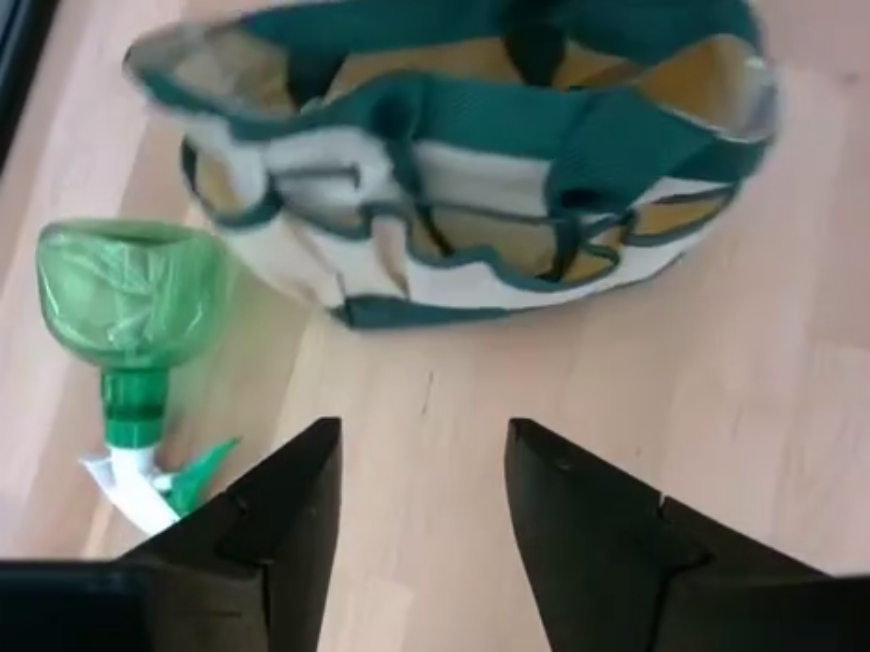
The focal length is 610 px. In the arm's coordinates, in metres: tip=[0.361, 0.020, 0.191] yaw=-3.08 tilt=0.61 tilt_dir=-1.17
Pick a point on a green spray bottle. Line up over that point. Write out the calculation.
Green spray bottle: pixel (129, 324)
Where the gripper would land: (479, 463)
Offset right in the picture ≈ -0.155 m
Offset up in the picture ≈ 0.065 m
Picture right, in the arm's axes = (cos(yaw), sin(yaw)) = (cos(-3.08), sin(-3.08)) = (-0.998, -0.062)
Picture up, in the arm's axes = (-sin(yaw), cos(yaw)) = (0.062, -0.998)
Move = offset right * picture right + offset up * picture up = -0.155 * (-0.998, -0.062) + 0.065 * (0.062, -0.998) = (0.159, -0.055) m
Goal = tip + move = (0.361, 0.020) + (0.159, -0.055) = (0.520, -0.035) m
Distance to move = sqrt(0.159^2 + (-0.055)^2) = 0.168 m
Lined up to begin with (within 0.02 m)? 0.168 >= 0.02, so no
